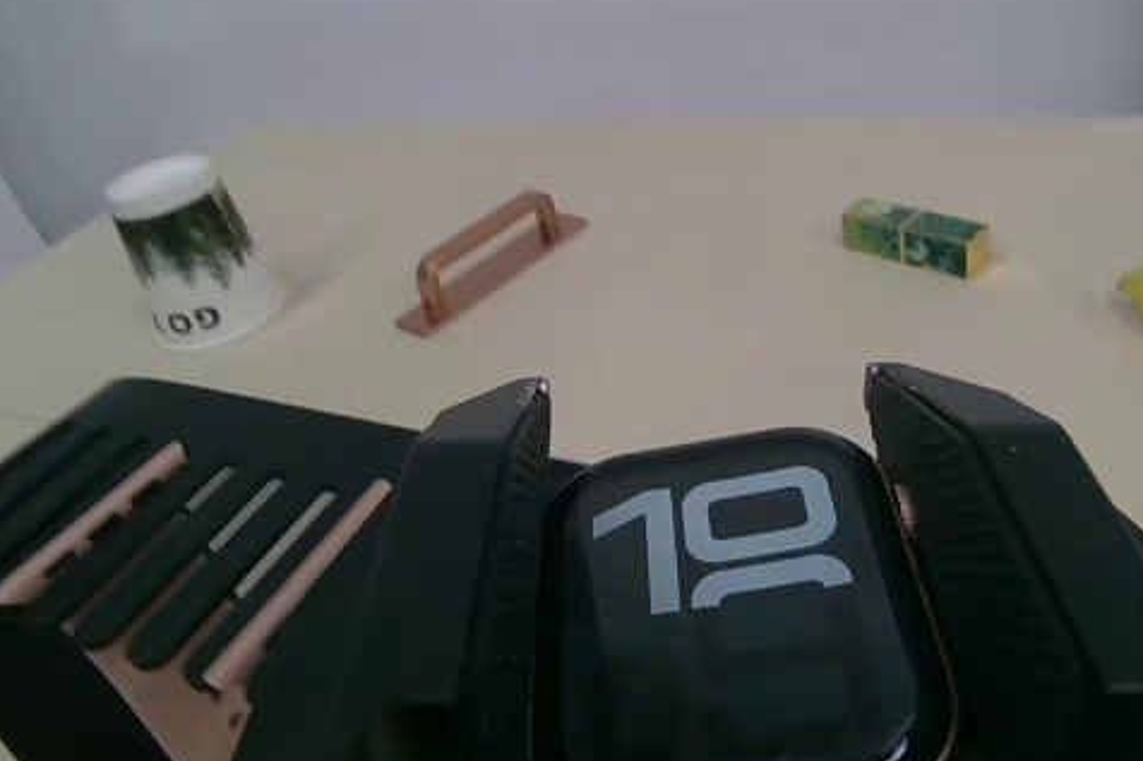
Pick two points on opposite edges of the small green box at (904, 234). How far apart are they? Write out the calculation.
True size ≈ 7.3 cm
Edge pixels: (842, 220), (989, 253)
Size in pixels = √((989 - 842)² + (253 - 220)²) = 151 px
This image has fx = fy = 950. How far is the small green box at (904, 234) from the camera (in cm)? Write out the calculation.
Depth = focal length × true size / size in pixels = 950 × 7.3 / 151 = 45.9 cm
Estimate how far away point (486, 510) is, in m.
0.07
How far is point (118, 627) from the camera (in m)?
0.12
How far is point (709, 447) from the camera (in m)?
0.09
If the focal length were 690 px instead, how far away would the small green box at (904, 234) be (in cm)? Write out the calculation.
Depth = focal length × true size / size in pixels = 690 × 7.3 / 151 = 33.4 cm
